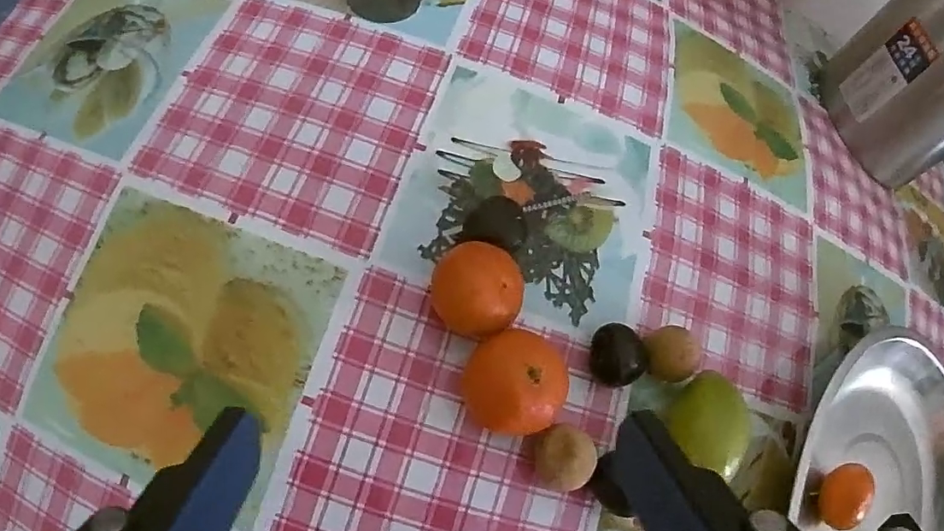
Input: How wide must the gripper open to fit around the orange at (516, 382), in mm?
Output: I'd say 37 mm.
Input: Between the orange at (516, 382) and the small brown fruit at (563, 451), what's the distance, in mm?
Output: About 36 mm.
